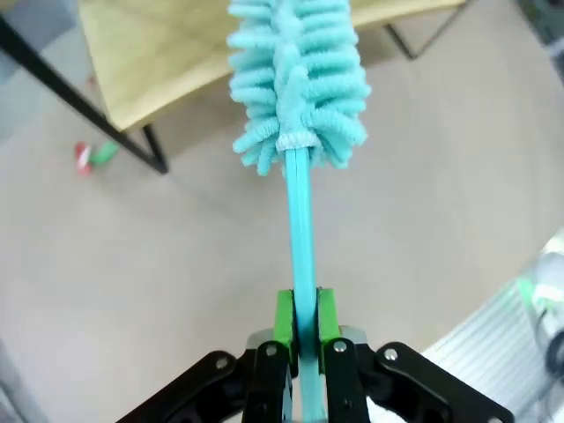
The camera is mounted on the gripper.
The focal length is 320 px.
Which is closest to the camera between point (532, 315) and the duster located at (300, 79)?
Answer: The duster located at (300, 79)
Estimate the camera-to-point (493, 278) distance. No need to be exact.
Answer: ~427 millimetres
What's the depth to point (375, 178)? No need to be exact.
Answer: ~417 millimetres
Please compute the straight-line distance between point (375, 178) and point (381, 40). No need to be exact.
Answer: ~225 millimetres
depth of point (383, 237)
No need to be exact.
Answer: ~412 millimetres
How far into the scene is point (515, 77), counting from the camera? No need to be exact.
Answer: ~460 millimetres
